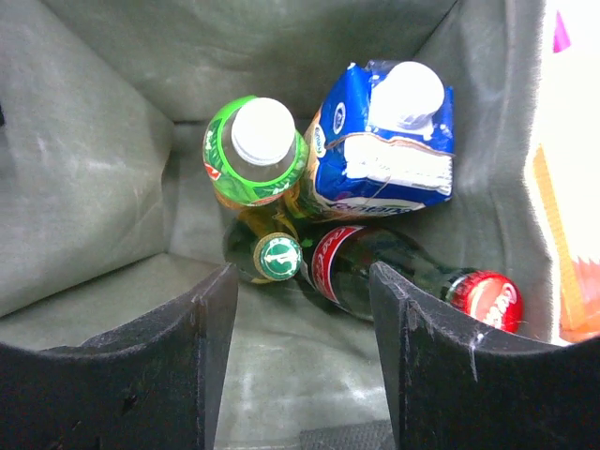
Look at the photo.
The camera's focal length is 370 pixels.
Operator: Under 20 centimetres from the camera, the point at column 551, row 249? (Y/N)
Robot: Y
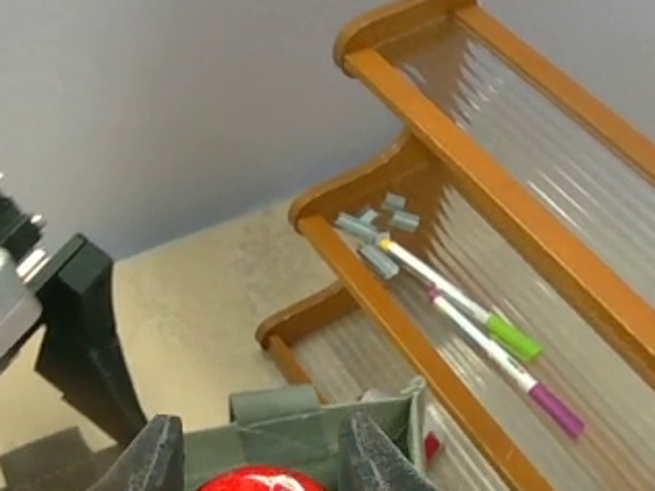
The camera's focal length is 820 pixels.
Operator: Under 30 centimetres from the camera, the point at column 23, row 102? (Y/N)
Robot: N
